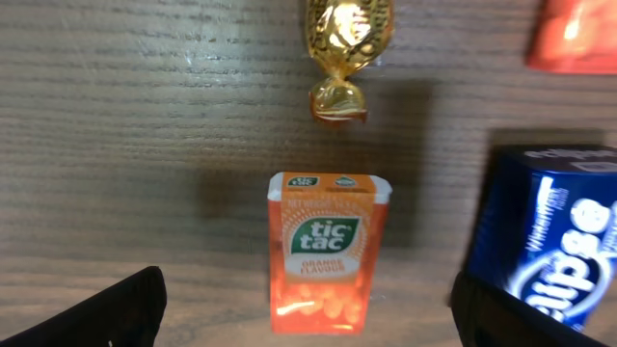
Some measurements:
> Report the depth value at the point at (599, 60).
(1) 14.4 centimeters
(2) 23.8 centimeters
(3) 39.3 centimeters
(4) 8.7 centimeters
(4)
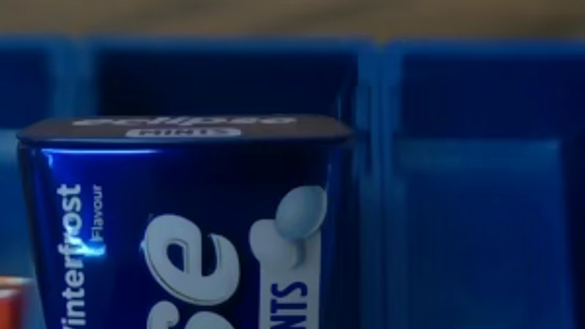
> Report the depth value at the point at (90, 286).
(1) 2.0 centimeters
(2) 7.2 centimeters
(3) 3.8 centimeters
(2)
